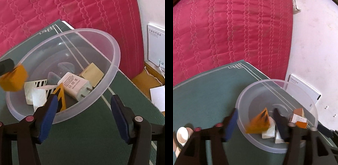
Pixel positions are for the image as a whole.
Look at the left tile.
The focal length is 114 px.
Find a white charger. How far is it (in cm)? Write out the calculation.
Position in the image: (76, 85)
Edges: (68, 94), (82, 77)
Span in the image = √((82 − 68)² + (94 − 77)²) = 22 px
Physical span ≈ 3.0 cm
Distance = focal length × physical span / span in the image = 114 × 3.0 / 22 = 15.5 cm
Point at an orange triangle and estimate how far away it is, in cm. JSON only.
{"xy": [62, 97], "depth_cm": 13.3}
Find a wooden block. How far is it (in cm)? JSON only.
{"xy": [92, 74], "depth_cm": 16.9}
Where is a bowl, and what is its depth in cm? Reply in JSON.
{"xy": [116, 52], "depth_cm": 15.9}
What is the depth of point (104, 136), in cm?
11.4
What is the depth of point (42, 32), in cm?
47.5
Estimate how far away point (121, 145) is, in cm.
9.9
